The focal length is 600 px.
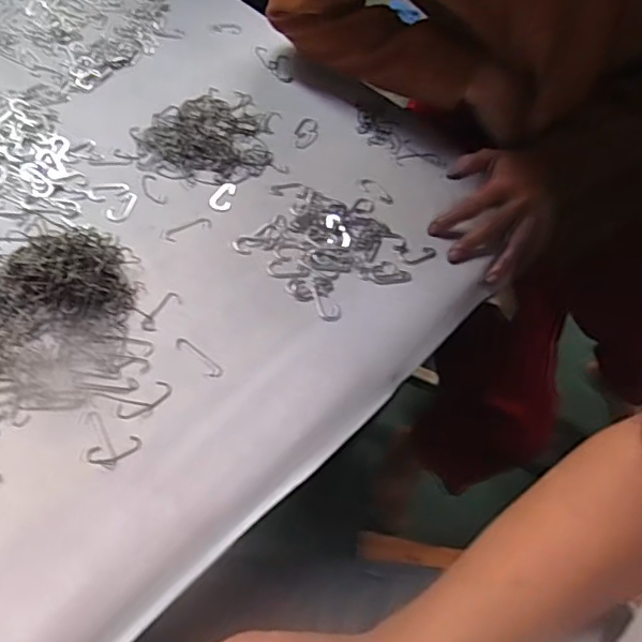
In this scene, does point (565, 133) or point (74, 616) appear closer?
point (74, 616)

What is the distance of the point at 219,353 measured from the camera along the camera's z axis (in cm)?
46.6

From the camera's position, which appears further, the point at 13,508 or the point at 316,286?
the point at 316,286

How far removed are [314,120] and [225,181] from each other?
0.457 ft

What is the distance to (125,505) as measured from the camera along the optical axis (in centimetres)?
38.7

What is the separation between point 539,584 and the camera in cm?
34.1

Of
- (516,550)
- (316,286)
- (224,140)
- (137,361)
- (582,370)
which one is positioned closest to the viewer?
(516,550)

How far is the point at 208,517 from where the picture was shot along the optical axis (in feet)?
1.316

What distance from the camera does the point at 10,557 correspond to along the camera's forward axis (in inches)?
13.93

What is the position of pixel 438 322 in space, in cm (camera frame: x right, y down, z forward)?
(9.5, -0.3, 54.2)

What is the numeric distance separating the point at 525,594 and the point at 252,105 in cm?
50.3

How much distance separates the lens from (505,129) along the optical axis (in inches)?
24.27

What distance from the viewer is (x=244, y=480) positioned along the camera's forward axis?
422mm

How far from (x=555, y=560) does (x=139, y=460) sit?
243mm

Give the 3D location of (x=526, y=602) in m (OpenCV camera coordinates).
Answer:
(0.094, 0.133, 0.335)

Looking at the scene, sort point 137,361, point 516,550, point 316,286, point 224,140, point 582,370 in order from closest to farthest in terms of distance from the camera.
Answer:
point 516,550 < point 137,361 < point 316,286 < point 224,140 < point 582,370

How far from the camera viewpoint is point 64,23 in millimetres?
647

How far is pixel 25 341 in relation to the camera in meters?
0.425

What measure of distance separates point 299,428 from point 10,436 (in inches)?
7.95

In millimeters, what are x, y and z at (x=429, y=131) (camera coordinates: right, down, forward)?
(117, -214, 686)

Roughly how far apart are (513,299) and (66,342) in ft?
1.294

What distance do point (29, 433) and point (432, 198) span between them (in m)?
0.421

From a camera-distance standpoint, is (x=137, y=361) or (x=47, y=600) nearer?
(x=47, y=600)
